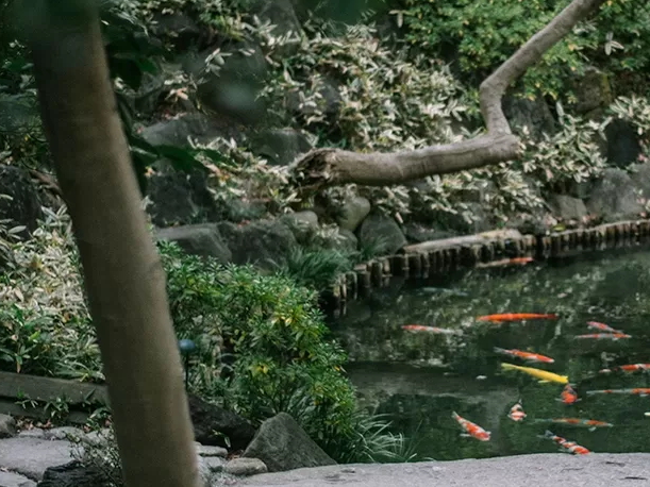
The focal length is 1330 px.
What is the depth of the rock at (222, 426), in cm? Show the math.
Edges: (188, 399), (256, 430)
Actual size: about 34.7 cm
Apparent size = sqrt((256 - 188)^2 + (430 - 399)^2) = 75 px
Depth = focal length * actual size / apparent size = 1330 * 34.7 / 75 = 615.3 cm
